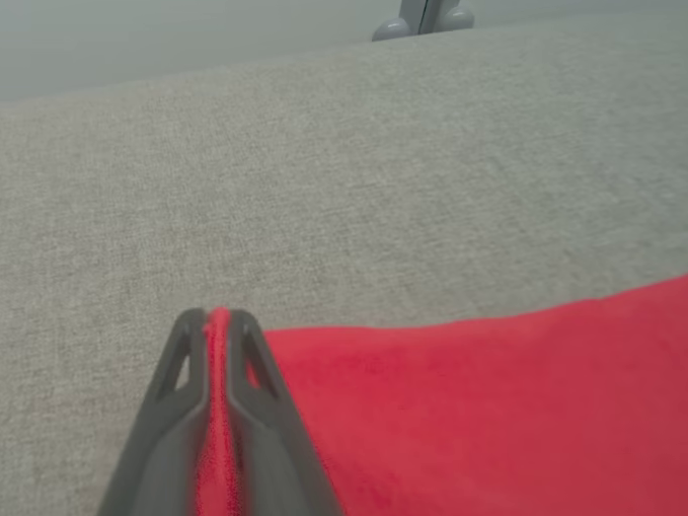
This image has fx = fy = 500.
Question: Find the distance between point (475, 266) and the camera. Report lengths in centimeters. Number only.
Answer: 14.8

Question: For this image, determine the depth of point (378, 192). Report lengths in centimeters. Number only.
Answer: 16.7

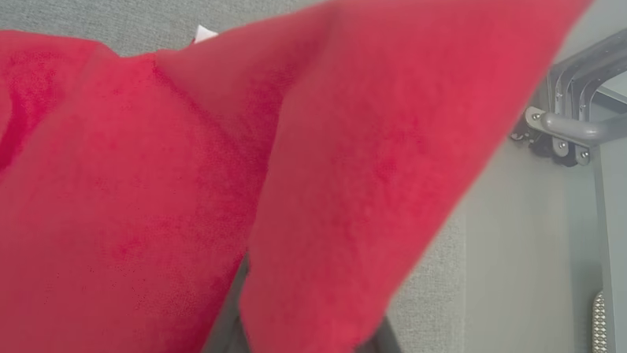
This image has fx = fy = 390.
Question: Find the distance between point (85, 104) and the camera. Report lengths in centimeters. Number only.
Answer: 17.1

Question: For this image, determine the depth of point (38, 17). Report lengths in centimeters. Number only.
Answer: 19.0

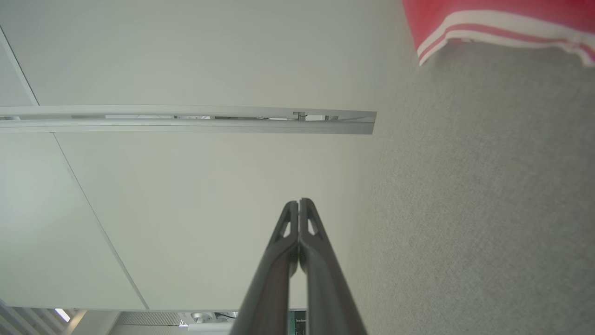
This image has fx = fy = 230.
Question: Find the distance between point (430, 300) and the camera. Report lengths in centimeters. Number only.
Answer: 21.3

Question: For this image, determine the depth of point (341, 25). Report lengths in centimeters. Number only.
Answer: 55.8

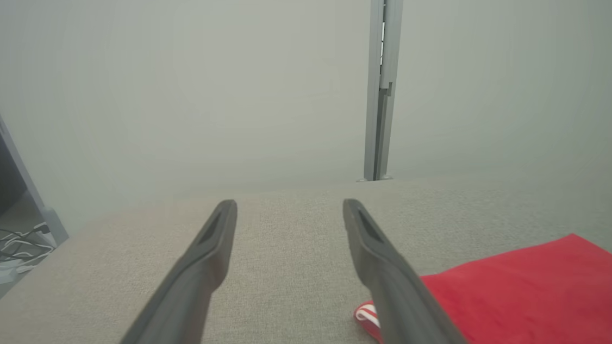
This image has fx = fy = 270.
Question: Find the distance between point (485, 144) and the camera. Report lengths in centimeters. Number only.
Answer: 77.9

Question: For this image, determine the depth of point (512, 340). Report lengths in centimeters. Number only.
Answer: 17.4

